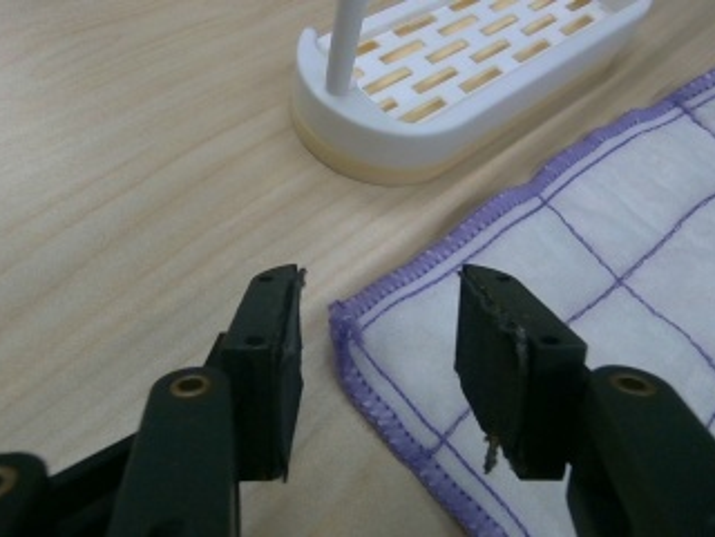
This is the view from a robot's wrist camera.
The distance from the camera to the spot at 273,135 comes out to 170 millimeters.
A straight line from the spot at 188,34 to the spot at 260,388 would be 170 millimeters long.
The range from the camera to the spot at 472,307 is 93 millimeters.
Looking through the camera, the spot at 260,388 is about 72 millimeters away.
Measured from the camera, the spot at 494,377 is 83 millimeters away.
